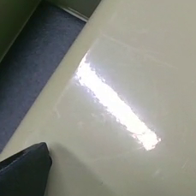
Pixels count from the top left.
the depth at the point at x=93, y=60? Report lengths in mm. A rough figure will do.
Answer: 164
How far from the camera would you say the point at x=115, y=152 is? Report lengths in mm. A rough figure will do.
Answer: 151
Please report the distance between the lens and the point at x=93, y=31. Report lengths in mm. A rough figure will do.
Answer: 169
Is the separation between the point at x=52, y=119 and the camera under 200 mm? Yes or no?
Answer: yes
